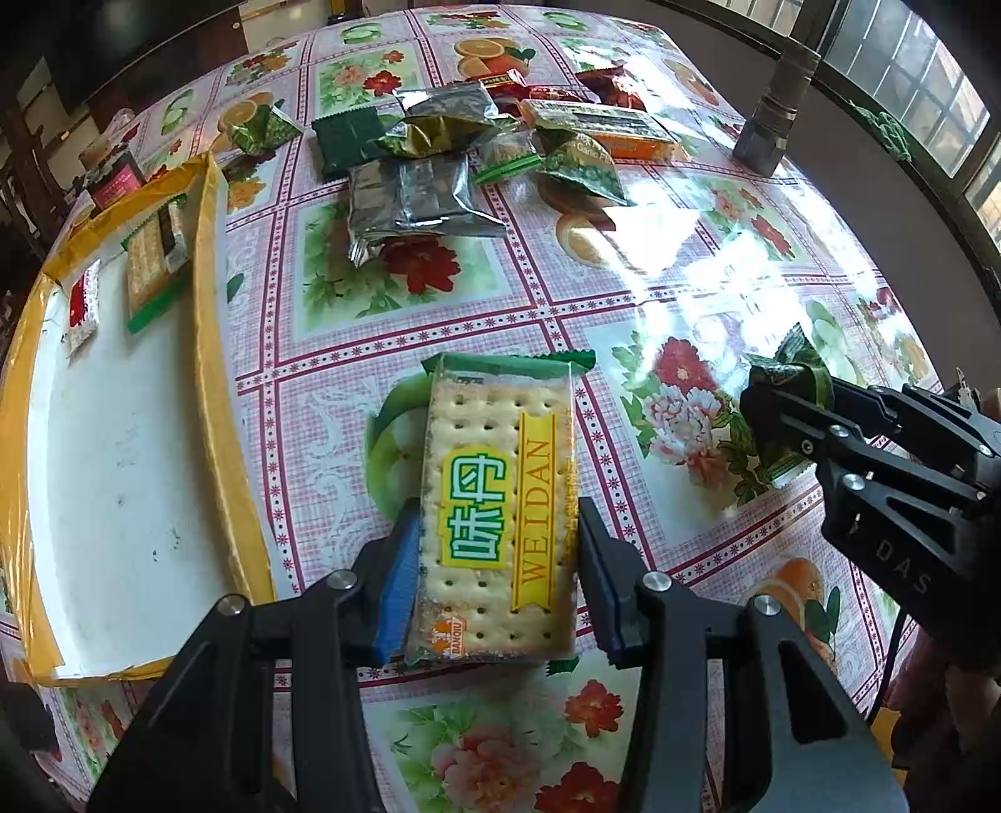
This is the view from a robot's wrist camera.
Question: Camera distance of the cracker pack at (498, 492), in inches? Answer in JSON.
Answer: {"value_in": 4.2}

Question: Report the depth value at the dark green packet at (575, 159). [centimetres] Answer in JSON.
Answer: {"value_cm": 17.4}

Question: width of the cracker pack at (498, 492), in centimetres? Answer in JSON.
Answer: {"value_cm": 4.4}

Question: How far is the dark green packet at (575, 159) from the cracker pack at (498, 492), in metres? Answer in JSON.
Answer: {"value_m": 0.178}

